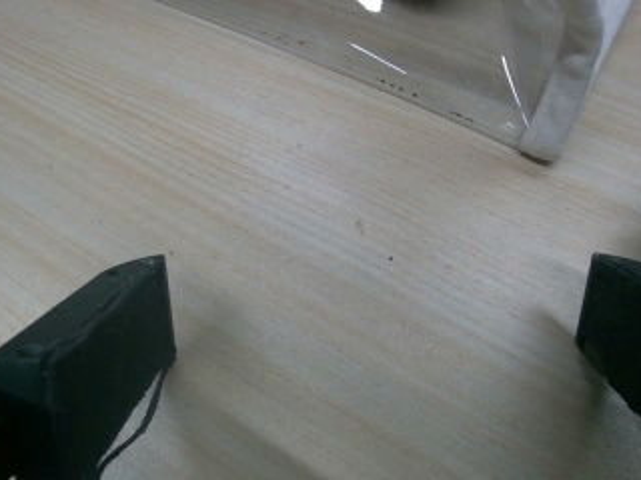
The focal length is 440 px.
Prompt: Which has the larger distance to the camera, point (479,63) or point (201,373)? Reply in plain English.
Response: Comparing point (479,63) with point (201,373), the object at greater depth is point (479,63).

